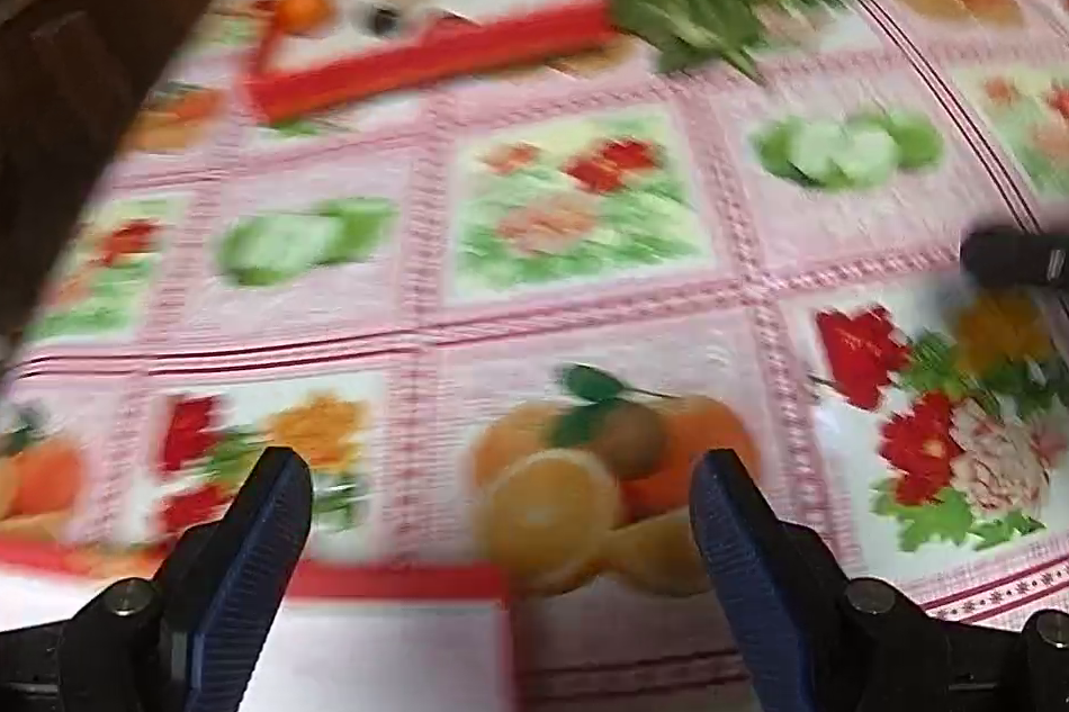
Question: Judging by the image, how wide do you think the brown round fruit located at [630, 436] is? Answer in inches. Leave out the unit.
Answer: 0.9

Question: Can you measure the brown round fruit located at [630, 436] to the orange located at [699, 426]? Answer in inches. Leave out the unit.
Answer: 0.8

